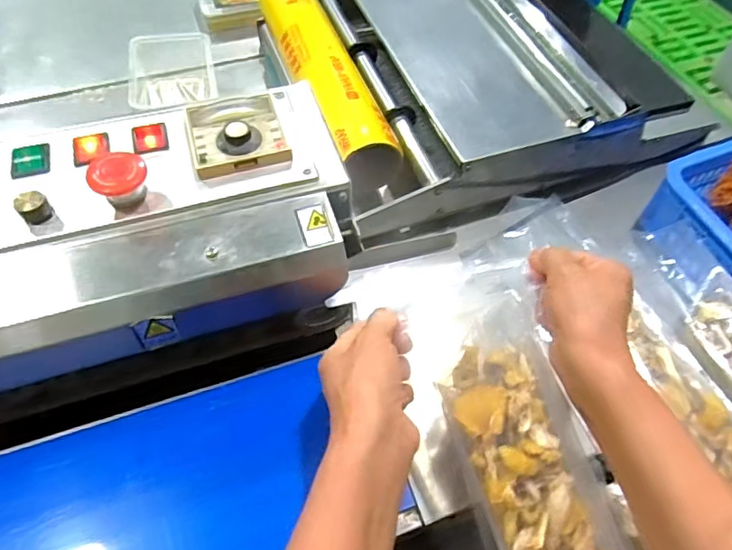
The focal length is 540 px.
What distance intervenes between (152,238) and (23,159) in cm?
12.5

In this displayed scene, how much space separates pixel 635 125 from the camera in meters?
0.698

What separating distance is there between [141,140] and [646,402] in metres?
0.401

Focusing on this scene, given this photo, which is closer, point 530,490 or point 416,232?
point 530,490

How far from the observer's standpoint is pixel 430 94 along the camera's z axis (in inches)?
27.89

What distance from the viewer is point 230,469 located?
37.45 inches

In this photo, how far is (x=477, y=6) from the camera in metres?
0.817

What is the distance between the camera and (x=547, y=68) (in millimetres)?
716

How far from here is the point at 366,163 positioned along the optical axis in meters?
0.749

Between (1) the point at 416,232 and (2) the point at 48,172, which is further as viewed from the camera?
(1) the point at 416,232

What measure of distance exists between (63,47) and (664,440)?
104.7cm

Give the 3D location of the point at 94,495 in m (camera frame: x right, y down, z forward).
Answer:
(-0.405, 0.329, 0.863)

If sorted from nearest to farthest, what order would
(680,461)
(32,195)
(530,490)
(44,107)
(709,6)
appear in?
1. (680,461)
2. (530,490)
3. (32,195)
4. (44,107)
5. (709,6)

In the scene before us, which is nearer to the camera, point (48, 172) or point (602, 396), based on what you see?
point (602, 396)

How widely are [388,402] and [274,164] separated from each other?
7.92 inches

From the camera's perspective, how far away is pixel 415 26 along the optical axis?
800mm

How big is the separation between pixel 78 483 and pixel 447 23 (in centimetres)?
88.1

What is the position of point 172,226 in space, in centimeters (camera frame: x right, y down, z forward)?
(-13.4, -3.5, 38.8)

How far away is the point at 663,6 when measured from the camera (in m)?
2.270

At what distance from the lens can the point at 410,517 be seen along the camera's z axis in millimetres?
395

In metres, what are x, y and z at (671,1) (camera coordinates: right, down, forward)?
(1.349, -1.205, 2.230)

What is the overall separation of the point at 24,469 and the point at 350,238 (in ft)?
2.066

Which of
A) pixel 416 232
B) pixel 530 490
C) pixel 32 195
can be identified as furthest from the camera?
pixel 416 232
